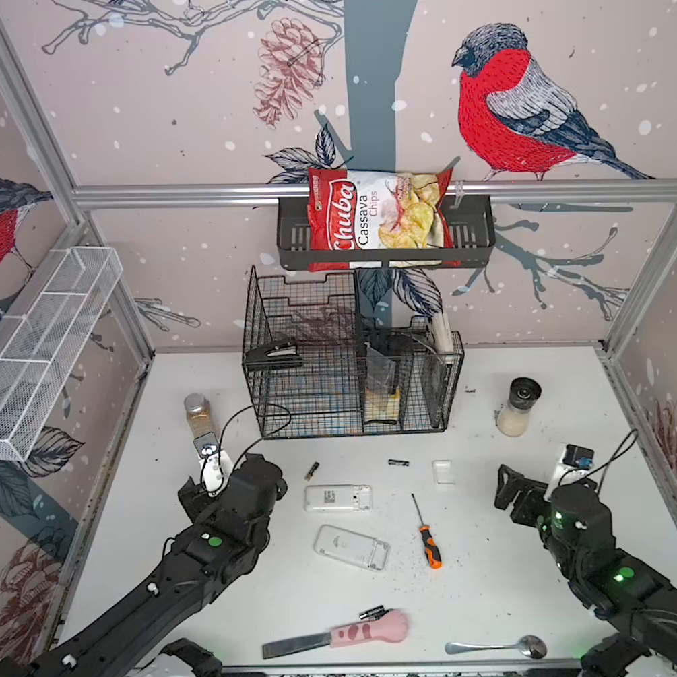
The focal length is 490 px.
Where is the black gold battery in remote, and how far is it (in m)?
(375, 613), 0.824 m
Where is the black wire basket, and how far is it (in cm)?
(306, 363), 89.0 cm
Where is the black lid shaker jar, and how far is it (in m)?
(523, 393), 0.992 m
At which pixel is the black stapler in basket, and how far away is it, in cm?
(275, 356), 90.2 cm
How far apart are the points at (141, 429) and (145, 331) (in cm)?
28.1
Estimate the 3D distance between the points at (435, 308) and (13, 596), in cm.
101.6
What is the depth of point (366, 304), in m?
1.186
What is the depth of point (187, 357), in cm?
125.3
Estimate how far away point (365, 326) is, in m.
1.223
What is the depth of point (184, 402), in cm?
99.1
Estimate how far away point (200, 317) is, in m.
1.211
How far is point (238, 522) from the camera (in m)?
0.625
